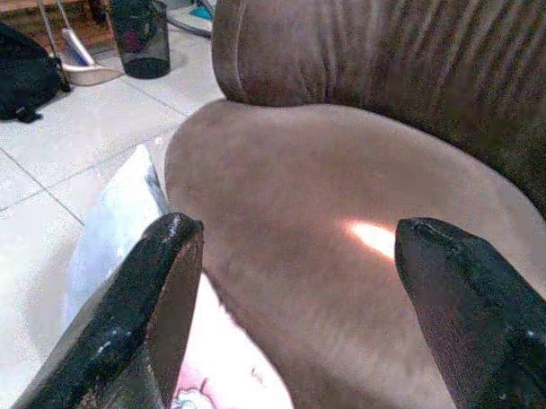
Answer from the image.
Prompt: What depth would a depth sensor at the camera report for the pink pillow at (227, 385), in inches? Format: JSON
Response: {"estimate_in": 15.4}

Prompt: Is point (523, 100) in front of point (281, 205), as seen from the camera? Format: JSON
Response: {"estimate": false}

Prompt: How far does point (474, 249) lie from the point of view of this shot, in inches? Format: JSON
Response: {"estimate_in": 3.0}

Prompt: Does the gap between the lens and point (312, 35) exceed 13 in? Format: JSON
Response: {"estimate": true}

